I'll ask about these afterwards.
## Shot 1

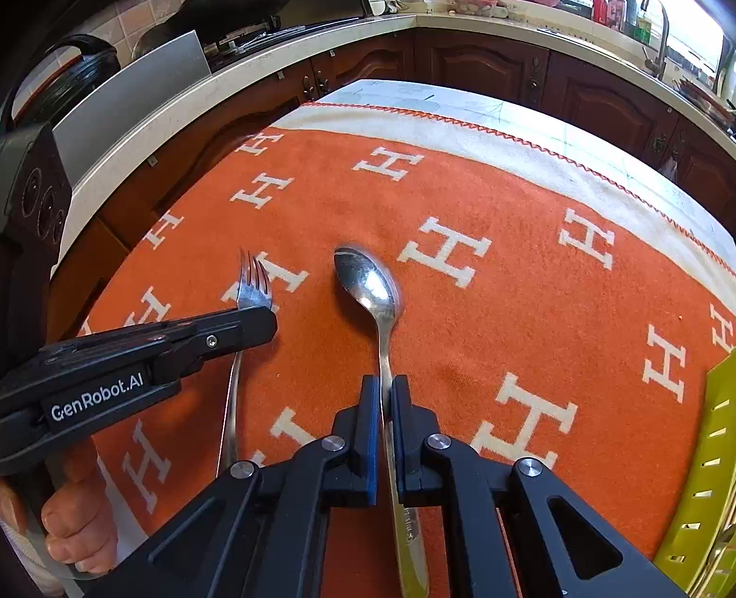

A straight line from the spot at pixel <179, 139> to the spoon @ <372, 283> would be 0.34 meters long.
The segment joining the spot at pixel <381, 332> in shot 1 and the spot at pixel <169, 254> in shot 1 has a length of 0.21 meters.
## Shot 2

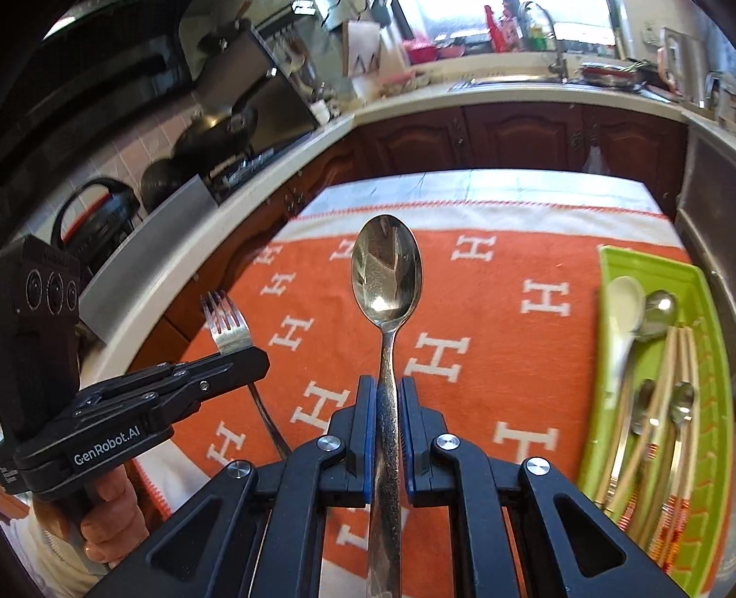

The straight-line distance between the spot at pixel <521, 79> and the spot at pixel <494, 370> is 1.25 meters.
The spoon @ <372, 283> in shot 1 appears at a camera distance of 0.15 meters.
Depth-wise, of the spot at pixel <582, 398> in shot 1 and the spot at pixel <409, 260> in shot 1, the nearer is the spot at pixel <582, 398> in shot 1.
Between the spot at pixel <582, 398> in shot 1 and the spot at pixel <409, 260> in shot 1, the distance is 0.13 meters.
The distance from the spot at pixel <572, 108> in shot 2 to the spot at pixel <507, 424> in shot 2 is 0.90 meters.
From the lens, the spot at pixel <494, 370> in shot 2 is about 0.22 meters away.
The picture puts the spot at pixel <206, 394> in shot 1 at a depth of 0.15 meters.
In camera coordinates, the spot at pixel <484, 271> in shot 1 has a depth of 0.17 meters.
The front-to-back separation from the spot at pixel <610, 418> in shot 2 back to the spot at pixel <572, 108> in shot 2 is 0.41 meters.
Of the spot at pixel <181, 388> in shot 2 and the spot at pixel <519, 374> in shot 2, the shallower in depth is the spot at pixel <181, 388> in shot 2.
